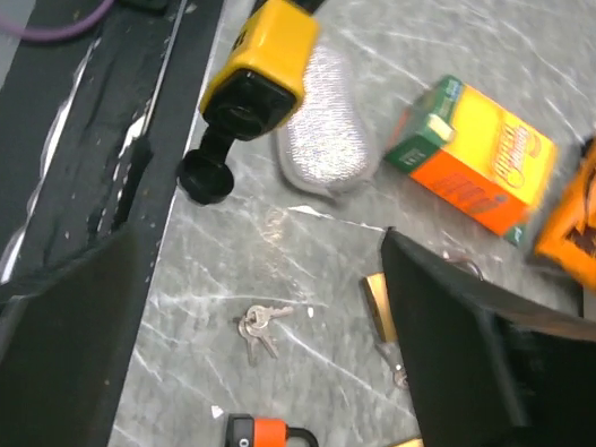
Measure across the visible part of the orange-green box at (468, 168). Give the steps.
True span ≈ 9.6 cm
Endpoints: (446, 201), (507, 110)
Span in pixels = sqrt((507 - 446)^2 + (201 - 110)^2) = 110 px
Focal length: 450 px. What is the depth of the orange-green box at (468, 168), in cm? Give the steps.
Distance from the camera = focal length * true span / span in pixels = 450 * 9.6 / 110 = 39.3 cm
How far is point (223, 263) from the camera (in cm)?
36.9
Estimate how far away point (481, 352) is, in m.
0.08
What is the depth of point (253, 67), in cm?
14.1
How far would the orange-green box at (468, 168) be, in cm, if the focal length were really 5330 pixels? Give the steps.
Distance from the camera = focal length * true span / span in pixels = 5330 * 9.6 / 110 = 465.2 cm
